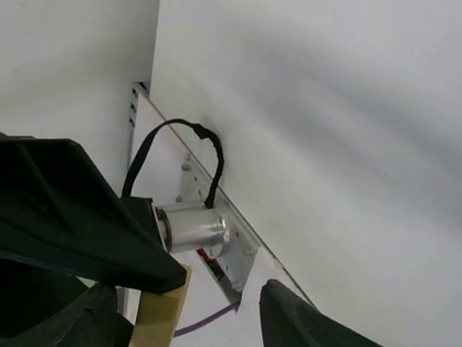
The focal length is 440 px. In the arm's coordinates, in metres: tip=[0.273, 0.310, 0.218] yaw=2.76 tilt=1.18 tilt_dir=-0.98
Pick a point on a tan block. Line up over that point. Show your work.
Tan block: pixel (157, 327)
Going straight down, the gripper lands at: (188, 286)
Error right in the image ≈ 0.003 m
Error up in the image ≈ -0.012 m
Image right, in the arm's axes = (cos(yaw), sin(yaw)) = (cos(2.76), sin(2.76)) = (-0.928, 0.372)
Image up, in the arm's axes = (-sin(yaw), cos(yaw)) = (-0.372, -0.928)
Move = error right × image right + error up × image up = 0.003 × (-0.928, 0.372) + (-0.012) × (-0.372, -0.928) = (0.002, 0.012) m
Goal = tip + move = (0.273, 0.310) + (0.002, 0.012) = (0.275, 0.322) m
Distance to move = √(0.002² + 0.012²) = 0.012 m
Lined up before the move (within 0.02 m)? 0.012 < 0.02, so yes
